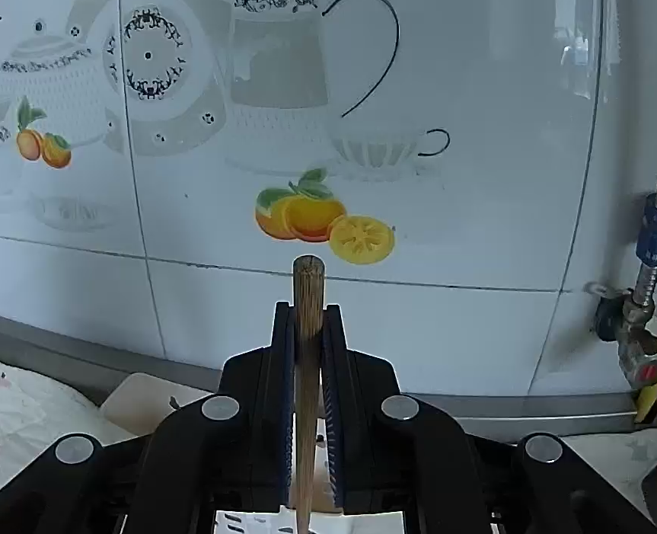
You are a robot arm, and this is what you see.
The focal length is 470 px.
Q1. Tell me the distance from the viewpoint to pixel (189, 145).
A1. Approximately 31.4 centimeters.

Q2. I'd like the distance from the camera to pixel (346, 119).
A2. Approximately 29.0 centimeters.

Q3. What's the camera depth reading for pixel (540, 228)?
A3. Approximately 30.5 centimeters.

